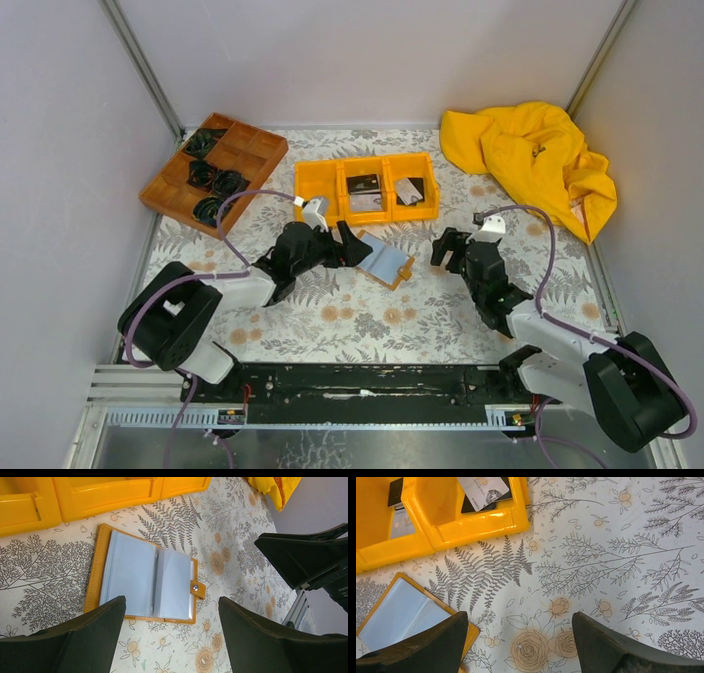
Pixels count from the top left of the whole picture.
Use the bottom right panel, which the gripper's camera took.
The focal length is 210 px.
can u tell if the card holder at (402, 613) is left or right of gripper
Left!
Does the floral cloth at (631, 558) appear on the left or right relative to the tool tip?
For the floral cloth at (631, 558), it's right.
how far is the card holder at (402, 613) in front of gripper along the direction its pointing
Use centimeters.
Something like 7.7 centimeters.
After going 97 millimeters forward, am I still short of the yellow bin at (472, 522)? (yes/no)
Yes.
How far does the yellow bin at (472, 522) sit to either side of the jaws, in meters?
Roughly 0.053 meters left for the yellow bin at (472, 522).
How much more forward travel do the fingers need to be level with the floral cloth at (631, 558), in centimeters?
Close to 8.4 centimeters.
